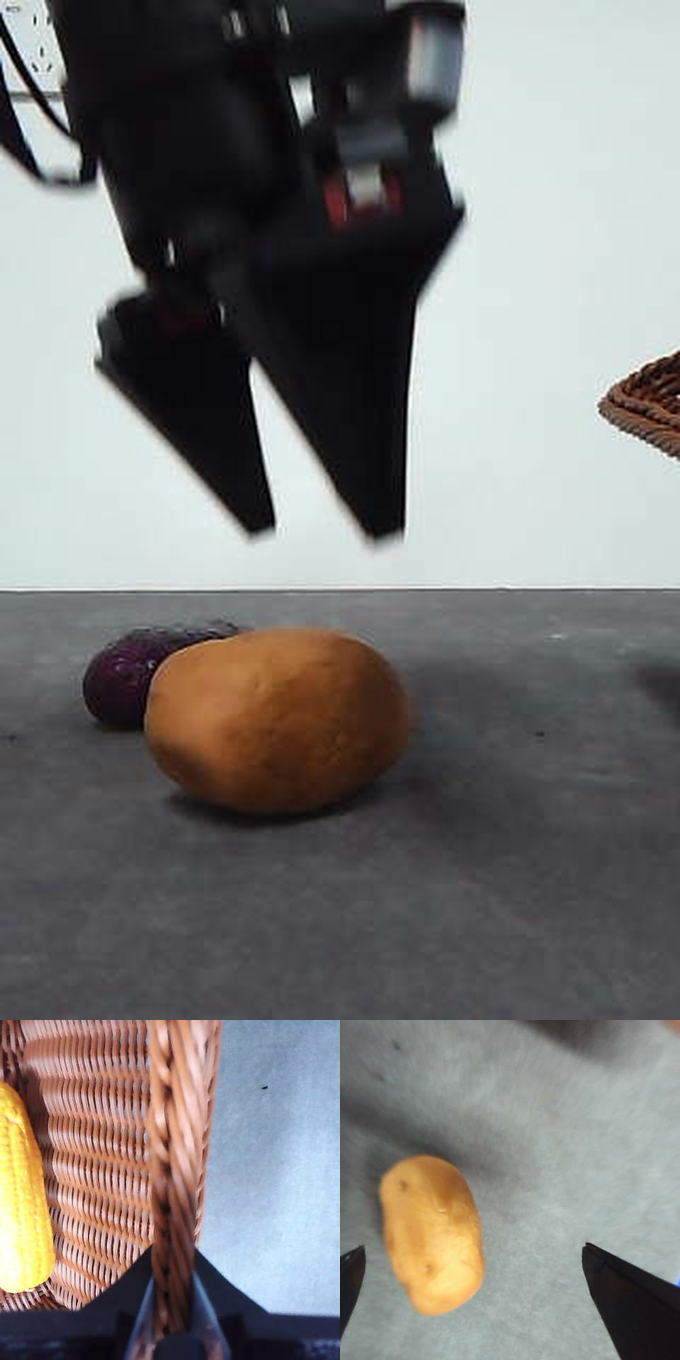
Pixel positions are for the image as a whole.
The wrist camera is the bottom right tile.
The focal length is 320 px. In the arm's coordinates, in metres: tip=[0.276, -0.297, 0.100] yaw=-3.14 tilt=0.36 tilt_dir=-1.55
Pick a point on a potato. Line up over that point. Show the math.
Potato: at (432, 1231)
Where the gripper would land: (475, 1237)
Gap right in the picture ≈ -0.023 m
Gap up in the picture ≈ 0.005 m
Picture right, in the arm's axes = (cos(yaw), sin(yaw)) = (cos(-3.14), sin(-3.14)) = (-1.000, -0.002)
Picture up, in the arm's axes = (-sin(yaw), cos(yaw)) = (0.002, -1.000)
Move = gap right * picture right + gap up * picture up = -0.023 * (-1.000, -0.002) + 0.005 * (0.002, -1.000) = (0.023, -0.005) m
Target = tip + move = (0.276, -0.297) + (0.023, -0.005) = (0.299, -0.302) m
Length of the move = sqrt(0.023^2 + (-0.005)^2) = 0.024 m
Lined up before the move (within 0.02 m)? 0.024 >= 0.02, so no
